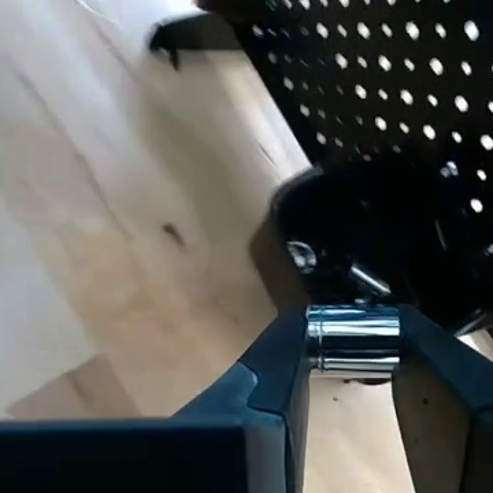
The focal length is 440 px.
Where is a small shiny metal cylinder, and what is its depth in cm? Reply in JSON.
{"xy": [352, 344], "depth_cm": 9.3}
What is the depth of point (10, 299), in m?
0.205
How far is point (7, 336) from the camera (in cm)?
19.8
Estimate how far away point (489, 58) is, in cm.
22.2
